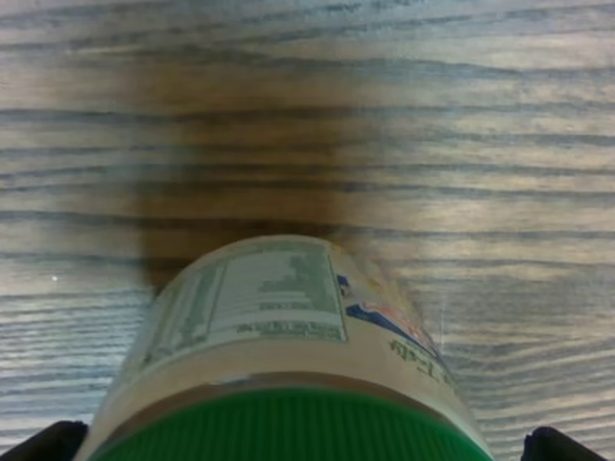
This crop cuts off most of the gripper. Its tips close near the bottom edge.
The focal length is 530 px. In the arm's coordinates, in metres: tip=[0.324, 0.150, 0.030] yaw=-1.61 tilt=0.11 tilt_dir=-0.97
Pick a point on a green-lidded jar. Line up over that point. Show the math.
Green-lidded jar: pixel (284, 440)
Spot straight below the gripper: (297, 347)
Gap right in the picture ≈ -0.005 m
Gap up in the picture ≈ 0.025 m (measured parallel to the ground, though from here the point appears below the landing spot)
Picture right, in the arm's axes = (cos(yaw), sin(yaw)) = (cos(-1.61), sin(-1.61)) = (-0.039, -0.999)
Picture up, in the arm's axes = (-sin(yaw), cos(yaw)) = (0.999, -0.039)
Move = gap right × picture right + gap up × picture up = -0.005 × (-0.039, -0.999) + 0.025 × (0.999, -0.039) = (0.025, 0.004) m
Goal = tip + move = (0.324, 0.150) + (0.025, 0.004) = (0.349, 0.154) m
Distance to move = √(0.025² + 0.004²) = 0.025 m
Already lined up (within 0.02 m)? 0.025 ≥ 0.02, so no
